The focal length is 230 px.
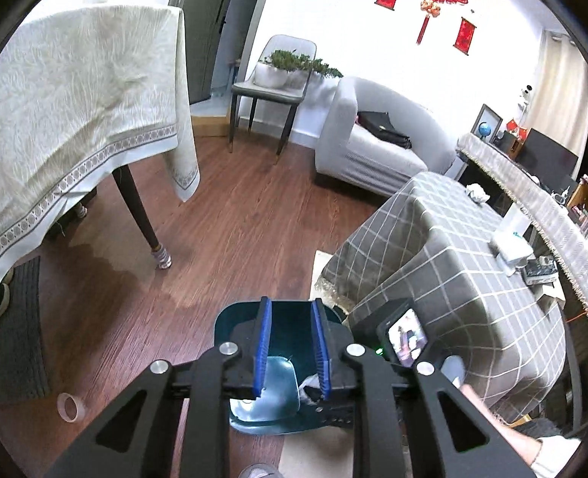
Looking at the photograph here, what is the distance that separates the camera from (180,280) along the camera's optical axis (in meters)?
0.67

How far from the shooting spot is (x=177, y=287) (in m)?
0.65

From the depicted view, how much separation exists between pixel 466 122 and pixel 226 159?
1.82 metres

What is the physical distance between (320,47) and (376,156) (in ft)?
3.11

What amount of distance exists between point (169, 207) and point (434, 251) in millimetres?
966

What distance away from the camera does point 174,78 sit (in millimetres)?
302

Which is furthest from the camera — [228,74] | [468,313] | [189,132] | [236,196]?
[228,74]

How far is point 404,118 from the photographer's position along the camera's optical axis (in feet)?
4.19

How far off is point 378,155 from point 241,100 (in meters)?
1.16

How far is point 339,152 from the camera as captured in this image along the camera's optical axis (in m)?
1.09

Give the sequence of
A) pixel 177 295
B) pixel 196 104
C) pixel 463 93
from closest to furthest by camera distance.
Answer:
pixel 177 295, pixel 463 93, pixel 196 104

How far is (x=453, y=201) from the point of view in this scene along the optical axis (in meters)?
0.35

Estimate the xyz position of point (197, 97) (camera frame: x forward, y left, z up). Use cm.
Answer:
(212.8, 108.4, 162.2)

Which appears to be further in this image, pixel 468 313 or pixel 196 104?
pixel 196 104

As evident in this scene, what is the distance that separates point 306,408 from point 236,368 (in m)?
0.56

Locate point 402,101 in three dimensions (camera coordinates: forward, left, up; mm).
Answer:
(1270, -749, 950)

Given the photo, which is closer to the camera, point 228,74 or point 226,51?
point 226,51

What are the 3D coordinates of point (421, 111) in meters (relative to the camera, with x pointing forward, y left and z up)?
(1.215, -0.848, 0.858)

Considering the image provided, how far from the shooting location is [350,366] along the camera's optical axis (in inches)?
2.85

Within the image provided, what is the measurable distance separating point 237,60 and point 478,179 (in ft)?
10.03

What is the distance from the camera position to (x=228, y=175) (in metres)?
1.16

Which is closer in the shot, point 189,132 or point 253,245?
point 189,132

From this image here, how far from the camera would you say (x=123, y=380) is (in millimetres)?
396
